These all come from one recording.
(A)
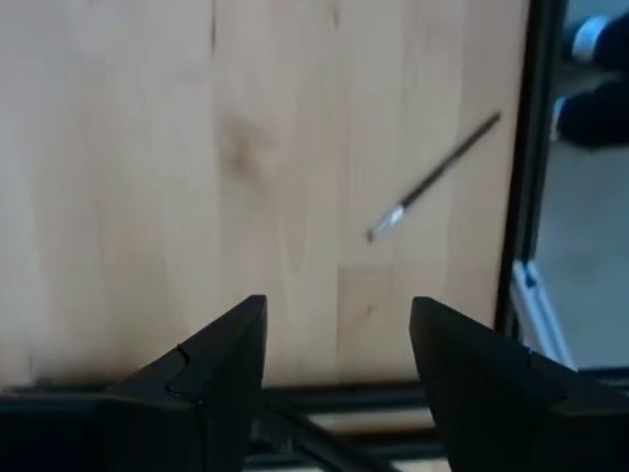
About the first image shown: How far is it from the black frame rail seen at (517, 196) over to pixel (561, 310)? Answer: Approximately 46.9 inches
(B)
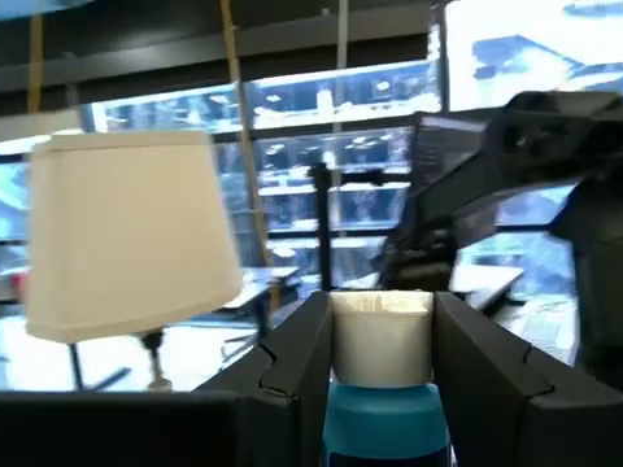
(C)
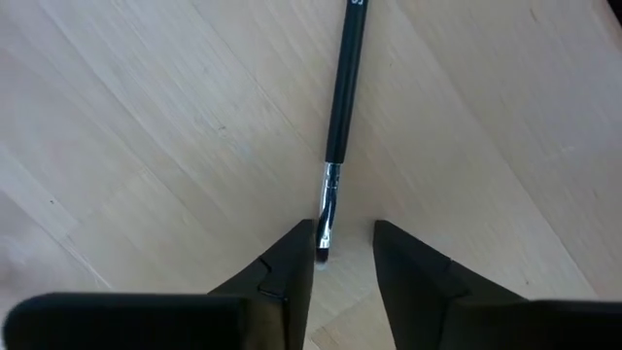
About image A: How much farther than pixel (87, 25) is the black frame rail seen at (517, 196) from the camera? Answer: Approximately 2.7 inches
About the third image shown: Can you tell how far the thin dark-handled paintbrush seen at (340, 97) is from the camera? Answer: Approximately 3.4 inches
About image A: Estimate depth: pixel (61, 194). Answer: Approximately 12.3 inches
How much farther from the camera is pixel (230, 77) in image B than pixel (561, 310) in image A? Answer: 83.0 inches
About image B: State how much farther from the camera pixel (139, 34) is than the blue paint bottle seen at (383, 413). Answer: Approximately 135.4 inches
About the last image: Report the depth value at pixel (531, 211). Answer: Approximately 3.7 inches
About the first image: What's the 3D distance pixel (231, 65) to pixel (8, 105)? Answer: Approximately 6.4 inches
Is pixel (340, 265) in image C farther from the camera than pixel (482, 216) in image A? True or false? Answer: False
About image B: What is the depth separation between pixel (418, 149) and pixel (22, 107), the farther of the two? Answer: Approximately 122.1 inches
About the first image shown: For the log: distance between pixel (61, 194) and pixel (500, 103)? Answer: Approximately 13.6 inches
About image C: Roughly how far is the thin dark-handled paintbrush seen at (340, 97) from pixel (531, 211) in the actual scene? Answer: Approximately 2.6 inches
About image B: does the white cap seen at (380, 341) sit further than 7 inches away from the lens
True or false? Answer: False
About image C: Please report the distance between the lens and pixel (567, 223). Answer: Approximately 3.7 inches
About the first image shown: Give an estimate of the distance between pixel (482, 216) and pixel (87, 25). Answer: Approximately 13.1 inches
